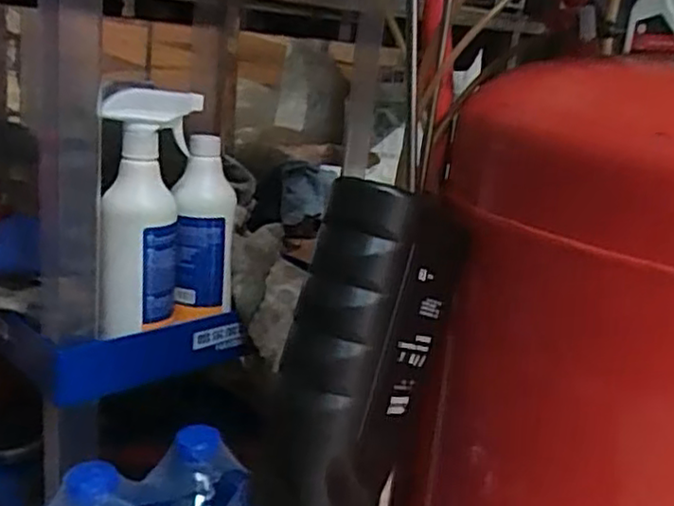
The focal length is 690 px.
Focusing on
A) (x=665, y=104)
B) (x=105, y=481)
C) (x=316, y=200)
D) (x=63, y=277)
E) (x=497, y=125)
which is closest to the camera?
(x=665, y=104)

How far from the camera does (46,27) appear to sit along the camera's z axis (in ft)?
1.83

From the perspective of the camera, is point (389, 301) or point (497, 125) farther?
point (497, 125)

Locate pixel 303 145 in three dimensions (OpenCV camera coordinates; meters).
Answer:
(-0.080, -0.256, 1.655)

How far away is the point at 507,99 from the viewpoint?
46.8cm

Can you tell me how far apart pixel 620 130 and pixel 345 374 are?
19.2 cm

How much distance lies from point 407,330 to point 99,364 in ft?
1.07

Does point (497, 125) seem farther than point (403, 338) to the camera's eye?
Yes

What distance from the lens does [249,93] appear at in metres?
2.17

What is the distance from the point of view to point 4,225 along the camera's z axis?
2.186 ft

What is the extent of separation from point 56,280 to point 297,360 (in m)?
0.38

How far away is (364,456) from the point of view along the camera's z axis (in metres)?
0.39

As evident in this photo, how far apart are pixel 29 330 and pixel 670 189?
0.53m

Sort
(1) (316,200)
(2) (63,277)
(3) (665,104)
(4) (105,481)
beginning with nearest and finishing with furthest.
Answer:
(3) (665,104) < (4) (105,481) < (2) (63,277) < (1) (316,200)

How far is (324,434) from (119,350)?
1.039 ft

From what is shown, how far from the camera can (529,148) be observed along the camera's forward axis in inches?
16.73

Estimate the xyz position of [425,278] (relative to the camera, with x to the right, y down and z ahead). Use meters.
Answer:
(0.051, 0.015, 0.402)

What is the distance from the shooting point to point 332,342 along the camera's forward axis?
364 millimetres

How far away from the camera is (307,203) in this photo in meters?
1.12

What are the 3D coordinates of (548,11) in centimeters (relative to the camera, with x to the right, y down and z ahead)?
(17.4, -19.8, 57.0)

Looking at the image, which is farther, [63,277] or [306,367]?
[63,277]

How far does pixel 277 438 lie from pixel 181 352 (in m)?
0.32

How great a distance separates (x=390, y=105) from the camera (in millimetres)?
1559
